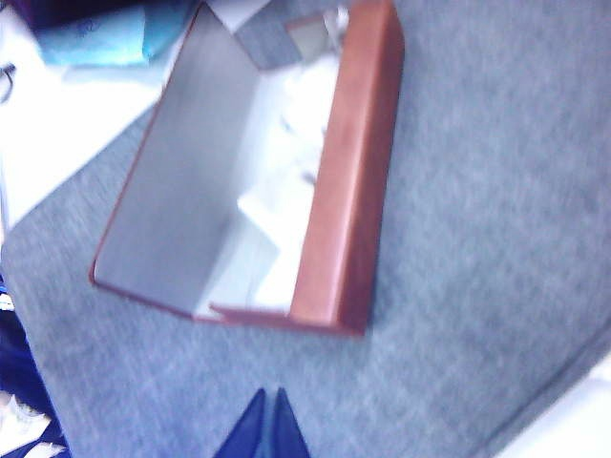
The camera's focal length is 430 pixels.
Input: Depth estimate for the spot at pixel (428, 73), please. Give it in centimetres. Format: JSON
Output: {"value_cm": 22.1}
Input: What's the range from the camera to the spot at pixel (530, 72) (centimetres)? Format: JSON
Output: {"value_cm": 20.1}
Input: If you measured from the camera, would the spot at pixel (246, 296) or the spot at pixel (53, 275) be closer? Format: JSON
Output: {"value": "spot at pixel (246, 296)"}
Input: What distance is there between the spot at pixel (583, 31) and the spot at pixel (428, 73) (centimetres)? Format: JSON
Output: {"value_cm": 7.0}
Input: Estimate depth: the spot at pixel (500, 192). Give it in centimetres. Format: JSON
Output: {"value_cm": 18.6}
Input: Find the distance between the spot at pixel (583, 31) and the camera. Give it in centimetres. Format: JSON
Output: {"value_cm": 19.9}
